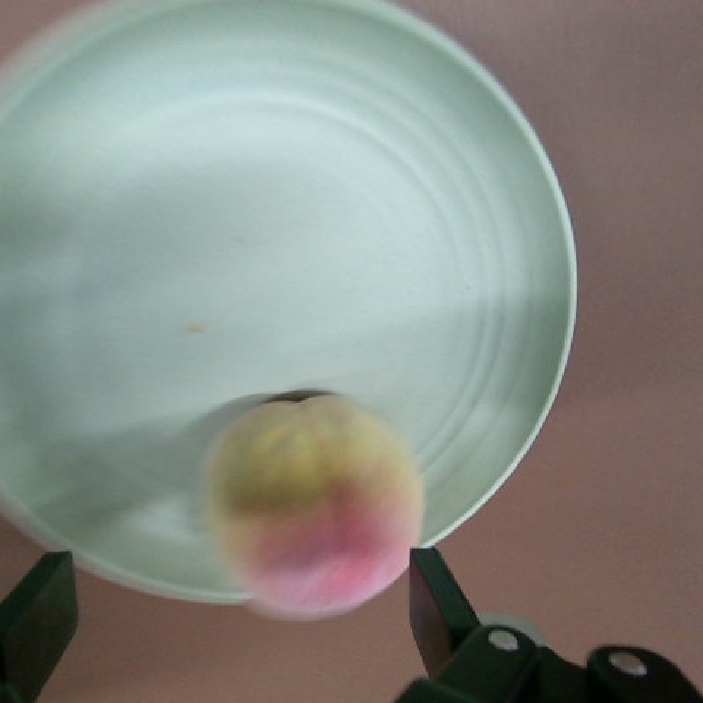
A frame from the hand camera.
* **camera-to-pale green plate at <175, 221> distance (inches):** 7.7
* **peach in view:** YES
